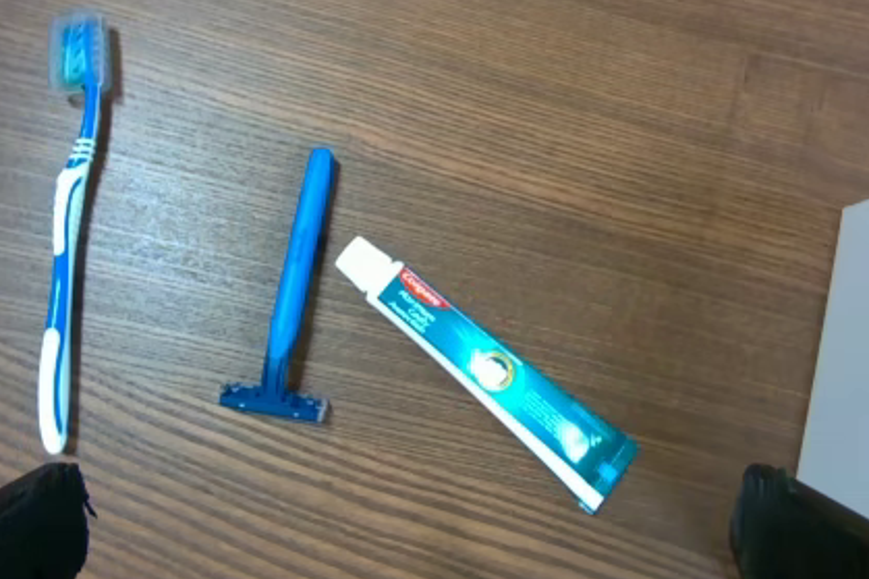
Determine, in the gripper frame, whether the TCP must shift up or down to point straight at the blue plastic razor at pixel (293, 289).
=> down
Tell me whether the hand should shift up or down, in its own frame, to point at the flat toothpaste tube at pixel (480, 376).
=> down
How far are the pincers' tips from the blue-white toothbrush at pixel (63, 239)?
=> 9.4in
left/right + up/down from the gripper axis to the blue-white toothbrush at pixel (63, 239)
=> 5.7in to the left, 1.7in down
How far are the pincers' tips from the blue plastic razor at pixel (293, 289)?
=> 7.3in
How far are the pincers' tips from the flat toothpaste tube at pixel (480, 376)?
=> 6.8in
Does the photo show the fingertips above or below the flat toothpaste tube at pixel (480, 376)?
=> below
